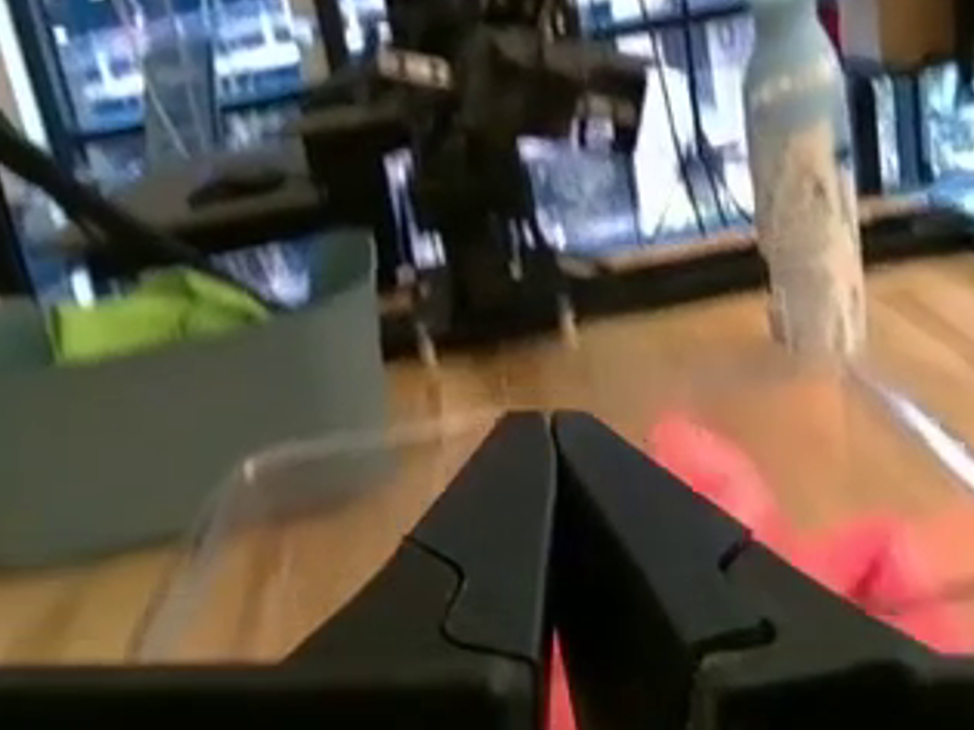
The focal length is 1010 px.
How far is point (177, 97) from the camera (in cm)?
347.0
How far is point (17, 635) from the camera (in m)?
0.49
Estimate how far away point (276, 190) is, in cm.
124.1
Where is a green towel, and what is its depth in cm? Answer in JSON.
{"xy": [180, 307], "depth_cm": 59.6}
